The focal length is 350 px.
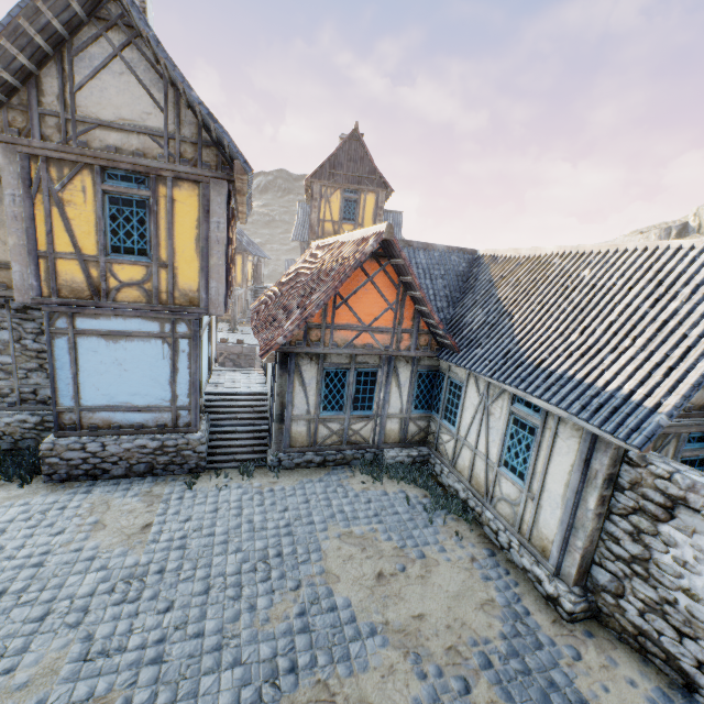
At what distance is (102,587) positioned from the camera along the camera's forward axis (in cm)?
564

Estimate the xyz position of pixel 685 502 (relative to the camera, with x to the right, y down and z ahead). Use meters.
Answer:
(4.68, 2.11, 4.94)

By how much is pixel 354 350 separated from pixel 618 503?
5769mm

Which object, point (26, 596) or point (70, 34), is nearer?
point (26, 596)

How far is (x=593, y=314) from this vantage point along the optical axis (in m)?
6.70

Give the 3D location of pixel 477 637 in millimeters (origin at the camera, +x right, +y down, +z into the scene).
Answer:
(1960, 4441, 5477)

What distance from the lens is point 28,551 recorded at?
6.15 metres

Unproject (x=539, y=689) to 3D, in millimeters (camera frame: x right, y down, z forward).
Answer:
(2585, 4647, 4852)

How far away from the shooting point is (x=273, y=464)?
366 inches

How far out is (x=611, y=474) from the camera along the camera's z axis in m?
5.66

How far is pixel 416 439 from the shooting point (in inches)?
416

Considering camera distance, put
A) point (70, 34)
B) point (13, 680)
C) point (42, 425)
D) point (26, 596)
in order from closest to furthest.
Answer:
point (13, 680) → point (26, 596) → point (70, 34) → point (42, 425)

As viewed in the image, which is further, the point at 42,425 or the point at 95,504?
the point at 42,425

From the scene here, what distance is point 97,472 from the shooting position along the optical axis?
8.17 metres

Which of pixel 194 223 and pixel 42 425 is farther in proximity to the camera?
pixel 42 425

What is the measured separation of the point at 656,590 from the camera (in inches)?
207

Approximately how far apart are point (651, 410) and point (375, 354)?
5432 mm

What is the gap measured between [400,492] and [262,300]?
8977 millimetres

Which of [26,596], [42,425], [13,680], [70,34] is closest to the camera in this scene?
[13,680]

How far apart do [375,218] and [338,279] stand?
1403cm

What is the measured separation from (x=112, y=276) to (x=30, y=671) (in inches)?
260

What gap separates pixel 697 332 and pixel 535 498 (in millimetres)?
3802

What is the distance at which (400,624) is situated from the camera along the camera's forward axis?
5.56m
